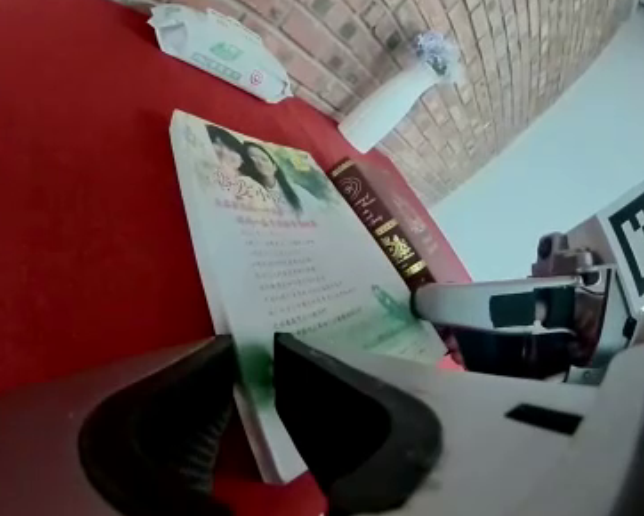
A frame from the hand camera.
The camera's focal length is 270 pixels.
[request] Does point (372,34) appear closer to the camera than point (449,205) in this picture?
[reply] yes
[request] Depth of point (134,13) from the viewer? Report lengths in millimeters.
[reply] 202 millimetres
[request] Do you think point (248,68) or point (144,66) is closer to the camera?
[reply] point (144,66)
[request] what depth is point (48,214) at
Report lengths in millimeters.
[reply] 72 millimetres
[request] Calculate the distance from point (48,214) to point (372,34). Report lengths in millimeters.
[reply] 619 millimetres
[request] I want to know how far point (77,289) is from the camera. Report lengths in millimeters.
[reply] 74 millimetres
